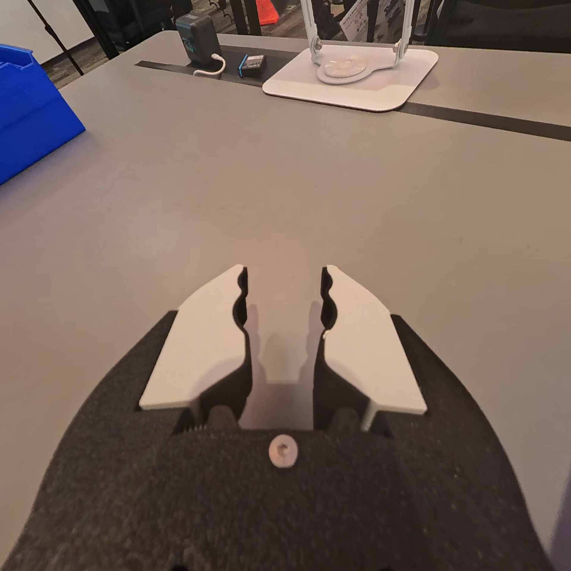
sensor-to-pixel (81, 205) distance (centimeters) ... 32
sensor-to-grey table @ (309, 185) distance (centimeters) ... 26
sensor-to-pixel (540, 0) distance (centimeters) ... 68
sensor-to-pixel (523, 242) distance (centimeters) ... 19
sensor-to-pixel (3, 183) distance (centimeters) ... 38
sensor-to-pixel (74, 103) distance (centimeters) ... 49
